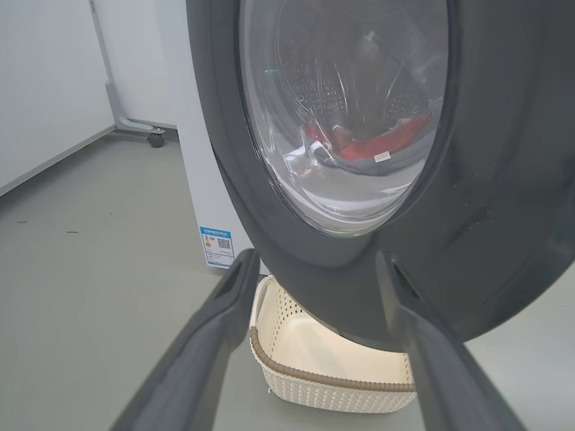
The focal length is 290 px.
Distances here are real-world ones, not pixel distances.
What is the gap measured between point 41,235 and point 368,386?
34.67 inches

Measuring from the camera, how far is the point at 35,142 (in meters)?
0.958

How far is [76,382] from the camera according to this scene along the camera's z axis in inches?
19.75

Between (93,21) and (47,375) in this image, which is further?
(93,21)

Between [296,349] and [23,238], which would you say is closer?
[296,349]

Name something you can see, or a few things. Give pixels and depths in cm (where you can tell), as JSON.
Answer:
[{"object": "blue sticker", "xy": [216, 247], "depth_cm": 65.9}, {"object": "small white tag", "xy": [382, 157]}, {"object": "washing machine", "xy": [194, 167], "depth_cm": 55.0}]

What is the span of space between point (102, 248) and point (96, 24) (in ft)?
2.621

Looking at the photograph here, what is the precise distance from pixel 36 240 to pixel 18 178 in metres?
0.276

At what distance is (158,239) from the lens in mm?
809

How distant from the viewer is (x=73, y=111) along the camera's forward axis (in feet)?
3.457

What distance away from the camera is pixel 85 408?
0.467 meters

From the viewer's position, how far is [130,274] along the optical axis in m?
0.705

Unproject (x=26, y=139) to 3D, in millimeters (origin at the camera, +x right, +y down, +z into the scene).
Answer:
(-767, -222, 929)

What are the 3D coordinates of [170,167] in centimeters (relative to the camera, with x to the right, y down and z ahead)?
(-42.4, -17.5, 112.9)

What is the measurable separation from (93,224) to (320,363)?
28.21 inches

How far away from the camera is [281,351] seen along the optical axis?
535 mm

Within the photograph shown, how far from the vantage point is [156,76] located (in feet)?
3.705

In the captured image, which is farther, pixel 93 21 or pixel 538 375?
pixel 93 21
